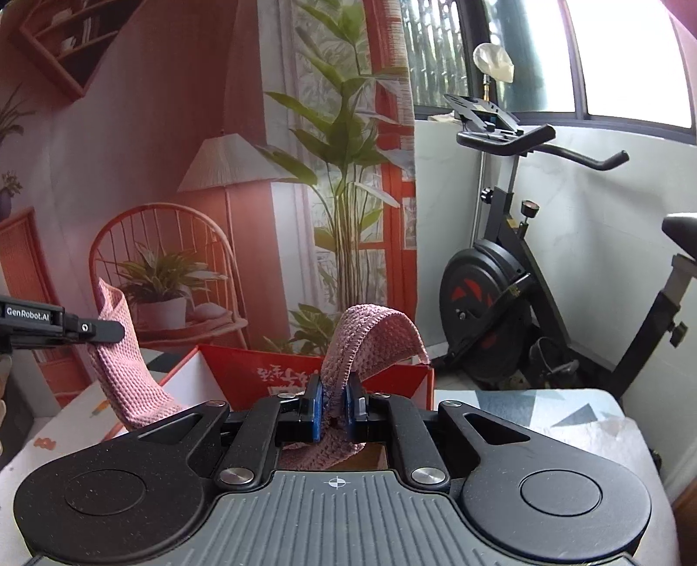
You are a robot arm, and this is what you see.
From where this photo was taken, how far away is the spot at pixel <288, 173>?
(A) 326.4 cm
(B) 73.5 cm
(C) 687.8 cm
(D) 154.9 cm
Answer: (B)
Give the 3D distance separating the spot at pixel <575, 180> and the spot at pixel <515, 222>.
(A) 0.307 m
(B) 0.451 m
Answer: (A)
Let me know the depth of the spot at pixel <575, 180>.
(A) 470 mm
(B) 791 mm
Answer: (B)
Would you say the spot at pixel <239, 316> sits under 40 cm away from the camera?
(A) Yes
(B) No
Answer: (B)
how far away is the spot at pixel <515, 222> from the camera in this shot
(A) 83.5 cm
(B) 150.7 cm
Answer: (A)
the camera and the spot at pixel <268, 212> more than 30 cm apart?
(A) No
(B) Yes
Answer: (B)
